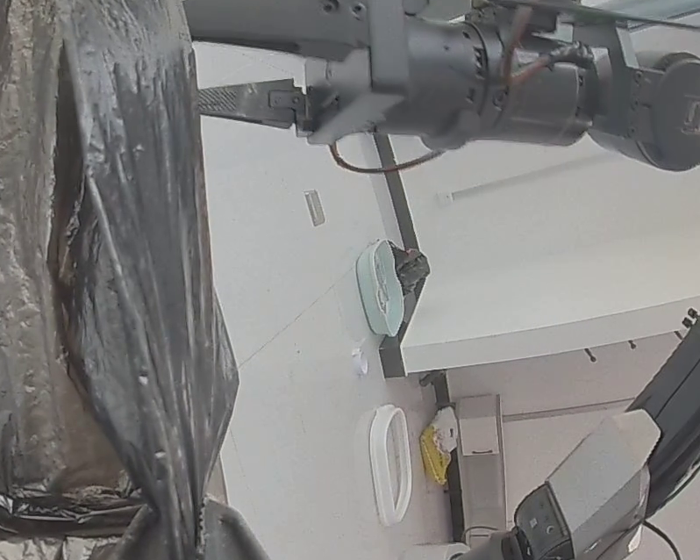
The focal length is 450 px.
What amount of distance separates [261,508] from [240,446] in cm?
16.9

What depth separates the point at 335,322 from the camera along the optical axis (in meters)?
1.56

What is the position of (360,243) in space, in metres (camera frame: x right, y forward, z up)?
(0.050, 2.032, 0.155)

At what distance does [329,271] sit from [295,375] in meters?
0.48

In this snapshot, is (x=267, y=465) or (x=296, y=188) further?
(x=296, y=188)

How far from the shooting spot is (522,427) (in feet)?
10.80

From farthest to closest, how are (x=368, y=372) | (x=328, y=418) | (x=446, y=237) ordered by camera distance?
(x=446, y=237) > (x=368, y=372) > (x=328, y=418)

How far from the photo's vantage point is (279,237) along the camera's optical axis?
124.4 cm

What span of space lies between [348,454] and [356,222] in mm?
981

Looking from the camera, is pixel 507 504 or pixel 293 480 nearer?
pixel 293 480

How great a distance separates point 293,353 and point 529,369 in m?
2.46

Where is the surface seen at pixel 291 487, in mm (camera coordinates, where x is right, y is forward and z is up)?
(-121, 1095, -518)

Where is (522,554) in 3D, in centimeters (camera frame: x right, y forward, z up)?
(16.6, 38.2, -23.4)

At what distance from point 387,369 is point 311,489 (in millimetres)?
951

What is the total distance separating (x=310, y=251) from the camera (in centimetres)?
144.7

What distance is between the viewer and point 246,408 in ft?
3.11

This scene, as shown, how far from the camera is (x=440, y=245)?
2.95m

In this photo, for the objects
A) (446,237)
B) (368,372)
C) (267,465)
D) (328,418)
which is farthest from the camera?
(446,237)

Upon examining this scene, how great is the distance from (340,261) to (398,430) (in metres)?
0.77

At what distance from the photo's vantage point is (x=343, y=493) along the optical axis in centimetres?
141.5

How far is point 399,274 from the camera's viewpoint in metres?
2.31

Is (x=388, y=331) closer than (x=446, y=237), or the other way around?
(x=388, y=331)

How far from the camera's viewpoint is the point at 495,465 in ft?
10.73
